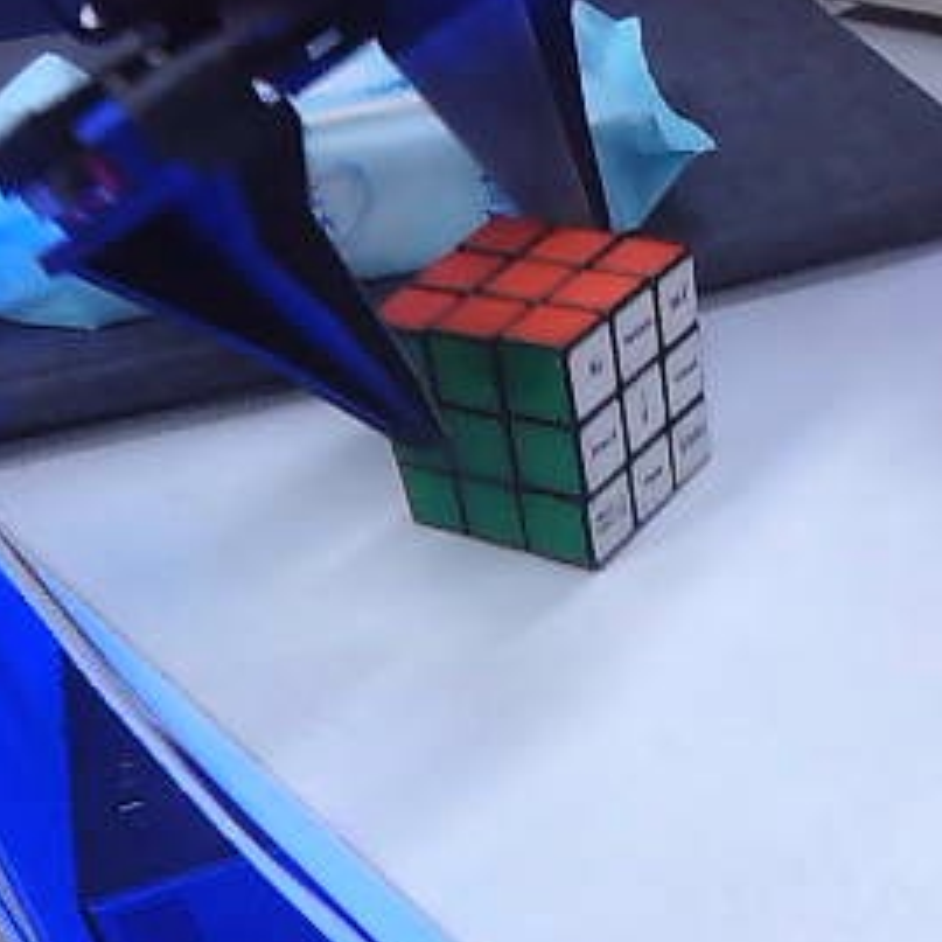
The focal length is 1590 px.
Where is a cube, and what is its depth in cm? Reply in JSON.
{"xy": [551, 344], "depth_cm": 34.7}
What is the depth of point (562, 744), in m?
0.331
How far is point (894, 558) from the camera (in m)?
0.368
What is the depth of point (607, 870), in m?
0.301
